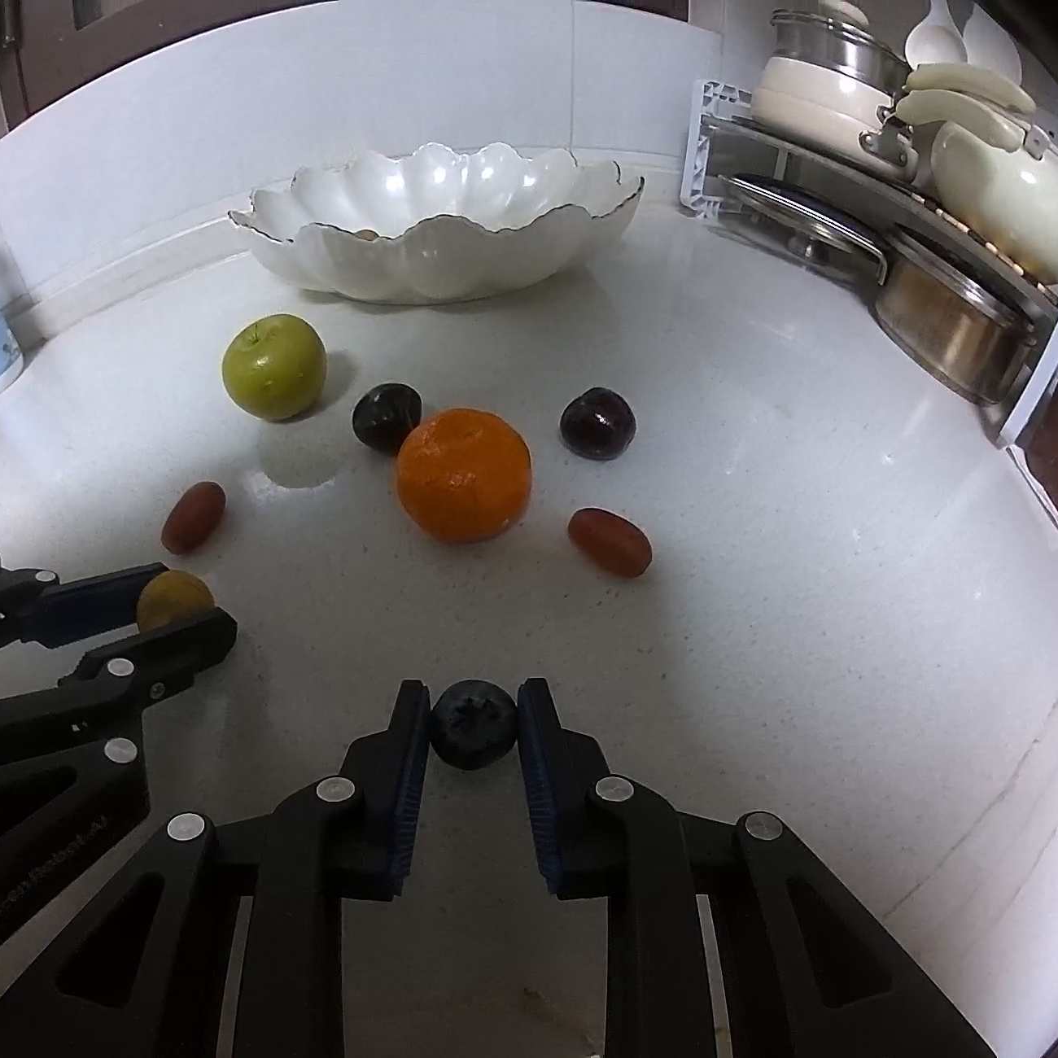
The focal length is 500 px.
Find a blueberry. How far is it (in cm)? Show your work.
Location: (472, 723)
Edge pixels: (473, 679), (473, 770)
Span in the image = 770 − 679 = 91 px
Real span ≈ 2.2 cm
Distance from the camera = focal length × real span / span in the image = 500 × 2.2 / 91 = 12.1 cm
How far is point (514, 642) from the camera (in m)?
0.15
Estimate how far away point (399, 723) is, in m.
0.10
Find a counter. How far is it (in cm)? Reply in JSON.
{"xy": [751, 619], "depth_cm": 15.0}
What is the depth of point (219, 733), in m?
0.13
